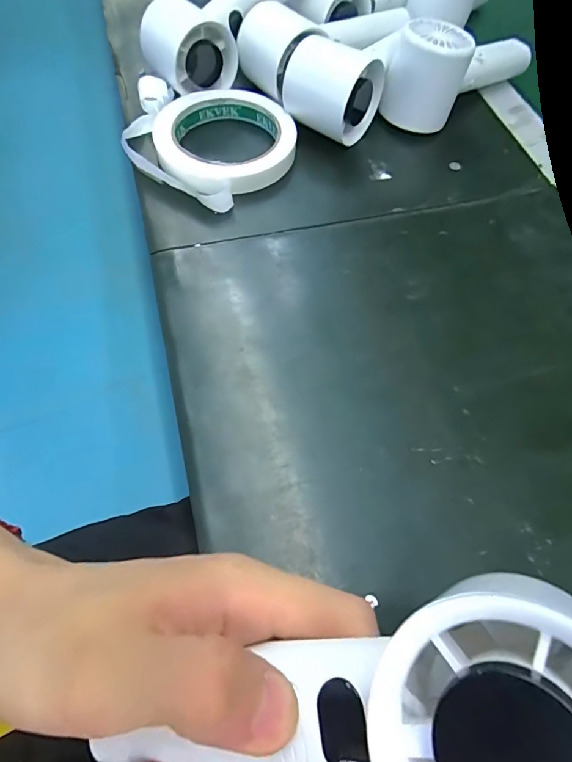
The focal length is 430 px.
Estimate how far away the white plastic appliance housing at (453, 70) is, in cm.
35.7
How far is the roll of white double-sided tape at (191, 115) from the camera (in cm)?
33.3
